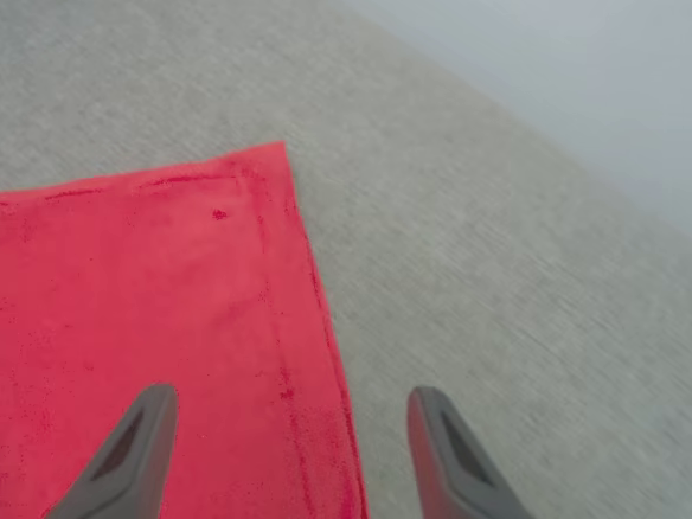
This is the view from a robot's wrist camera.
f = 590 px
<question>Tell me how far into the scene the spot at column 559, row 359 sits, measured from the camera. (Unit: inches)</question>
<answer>about 9.3 inches</answer>
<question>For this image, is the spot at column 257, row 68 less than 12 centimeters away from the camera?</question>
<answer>no</answer>
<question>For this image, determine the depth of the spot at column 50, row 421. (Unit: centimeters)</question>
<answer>about 17.7 centimeters</answer>
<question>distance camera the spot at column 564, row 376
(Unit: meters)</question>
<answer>about 0.234 meters</answer>
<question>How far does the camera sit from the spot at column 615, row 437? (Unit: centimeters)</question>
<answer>about 22.6 centimeters</answer>
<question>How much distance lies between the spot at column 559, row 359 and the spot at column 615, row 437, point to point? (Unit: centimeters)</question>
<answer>about 3.4 centimeters</answer>
